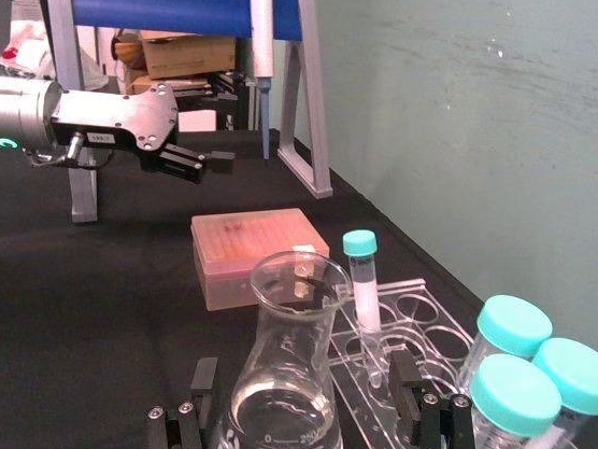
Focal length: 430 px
What is the depth value of the spot at pixel (89,362)?
A) 31.8 centimeters
B) 15.3 centimeters
C) 137.6 centimeters
D) 66.2 centimeters

A)

Determine the distance from the spot at pixel (89,362) to the spot at pixel (77,325).
A) 9.2 centimeters
B) 4.5 centimeters

B)

Estimate the distance from the camera to the spot at pixel (444,354).
A) 31.7 centimeters
B) 53.3 centimeters
C) 89.7 centimeters
D) 150.9 centimeters

A)

The spot at pixel (239,163) to the spot at pixel (314,207), how far?
A) 17.5 centimeters
B) 10.1 centimeters

A)

Tell me how far into the scene the spot at pixel (239,163) sits, measured from the camera.
A) 68.5 centimeters
B) 41.7 centimeters
C) 112.8 centimeters

A)

